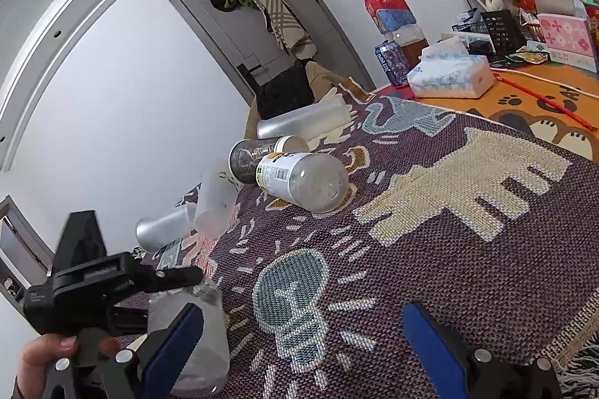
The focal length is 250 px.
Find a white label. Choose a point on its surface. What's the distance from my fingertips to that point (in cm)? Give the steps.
Where the fingertips would meet: pixel (304, 300), depth ~ 12.9 cm
White label: pixel (273, 171), depth ~ 29.4 cm
Forward = object depth - fingertip depth = 29.4 - 12.9 = 16.5 cm
Right of the fingertips ~ -3.5 cm
Down from the fingertips ~ -10.6 cm
Straight-line distance = sqrt(forward**2 + right**2 + down**2) = sqrt(16.5**2 + (-3.5)**2 + (-10.6)**2) = 19.9 cm
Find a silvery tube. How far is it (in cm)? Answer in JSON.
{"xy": [310, 121], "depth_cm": 48.3}
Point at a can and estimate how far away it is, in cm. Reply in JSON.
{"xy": [395, 64], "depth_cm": 45.4}
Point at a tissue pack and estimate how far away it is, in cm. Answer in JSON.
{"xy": [447, 73], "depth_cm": 29.5}
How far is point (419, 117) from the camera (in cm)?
31.1
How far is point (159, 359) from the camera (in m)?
0.071
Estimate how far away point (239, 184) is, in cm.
47.4
